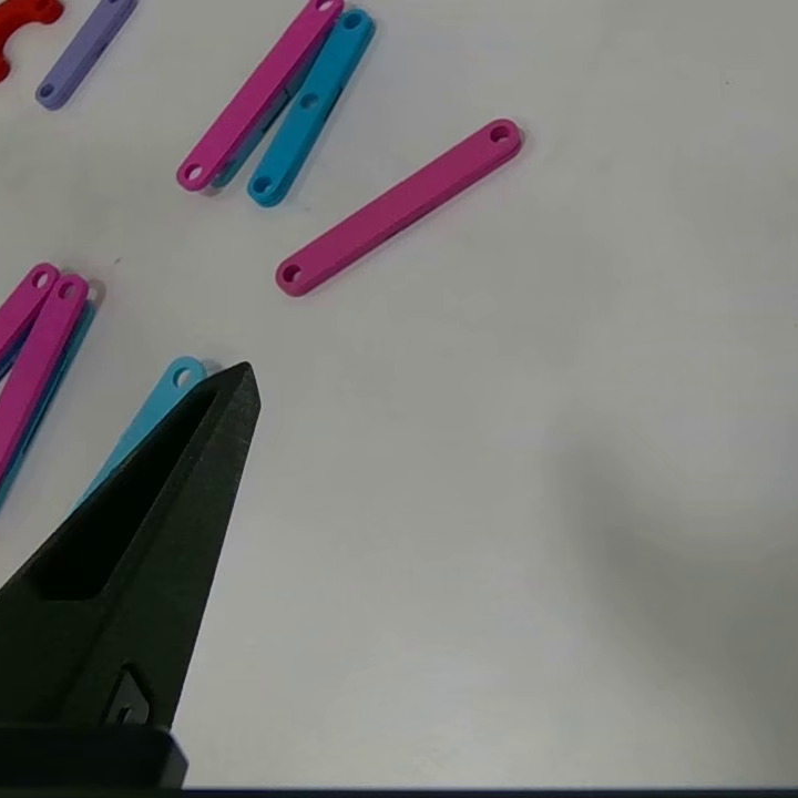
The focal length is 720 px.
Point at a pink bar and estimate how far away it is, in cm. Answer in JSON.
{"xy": [480, 153], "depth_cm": 31.9}
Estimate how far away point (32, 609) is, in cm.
7.6
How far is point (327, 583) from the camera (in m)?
0.278
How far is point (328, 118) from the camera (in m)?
0.361
